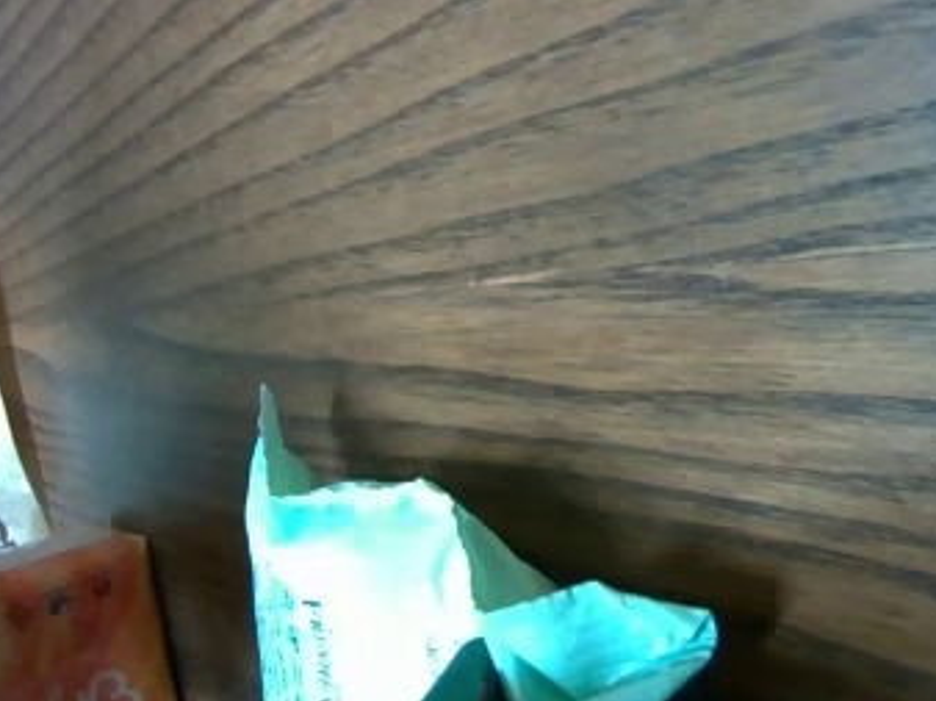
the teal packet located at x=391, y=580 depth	10 centimeters.
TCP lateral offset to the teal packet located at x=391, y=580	2 centimeters to the left.
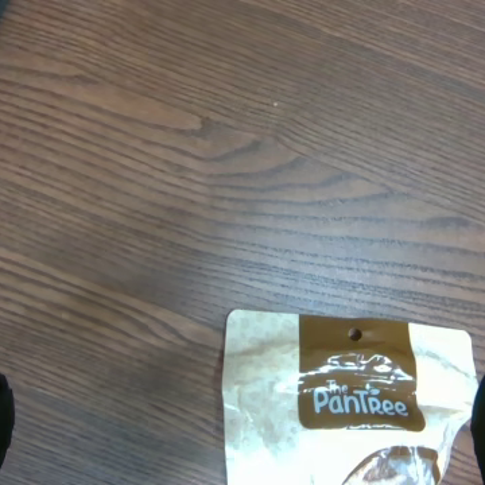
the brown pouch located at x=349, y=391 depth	25 centimeters.
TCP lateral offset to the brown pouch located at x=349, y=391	6 centimeters to the right.
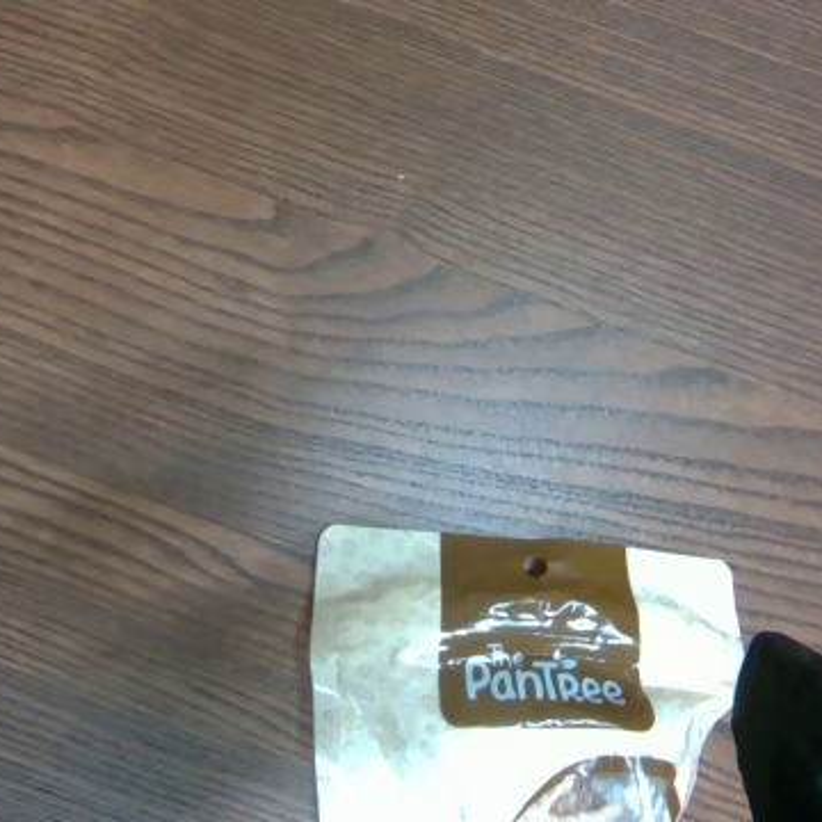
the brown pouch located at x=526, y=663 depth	25 centimeters.
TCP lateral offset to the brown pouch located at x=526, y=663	6 centimeters to the right.
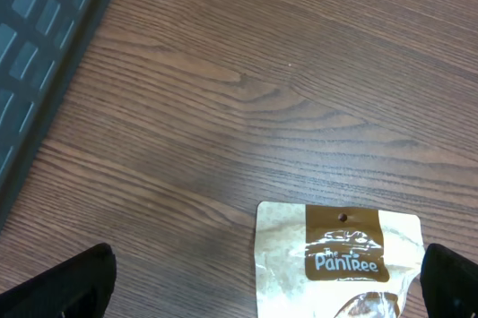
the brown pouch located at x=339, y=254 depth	25 centimeters.
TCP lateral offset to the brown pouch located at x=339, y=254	6 centimeters to the right.
